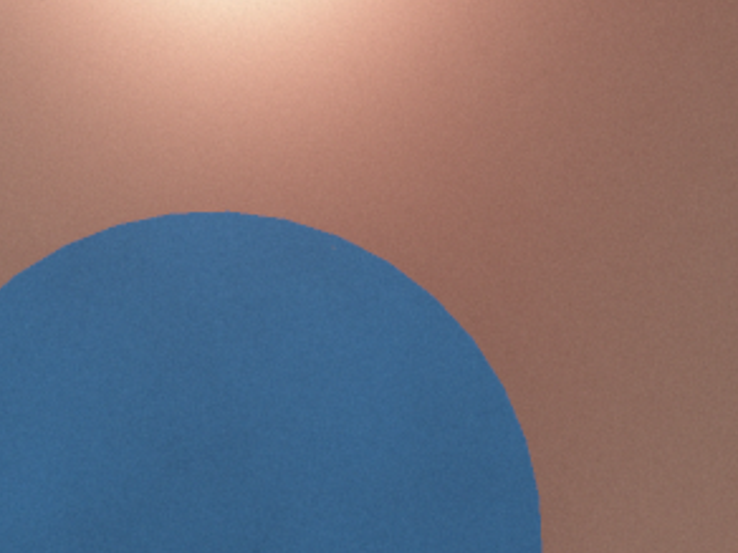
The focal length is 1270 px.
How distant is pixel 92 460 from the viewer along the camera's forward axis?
0.544ft

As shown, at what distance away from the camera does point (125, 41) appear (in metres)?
0.184

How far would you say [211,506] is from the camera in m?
0.165

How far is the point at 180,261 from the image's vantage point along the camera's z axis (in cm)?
17.2

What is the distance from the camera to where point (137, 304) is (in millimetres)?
171

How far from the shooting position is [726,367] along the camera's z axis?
0.175 meters

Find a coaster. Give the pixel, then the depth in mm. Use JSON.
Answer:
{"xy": [211, 539], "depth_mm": 164}

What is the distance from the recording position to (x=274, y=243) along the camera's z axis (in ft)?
0.569
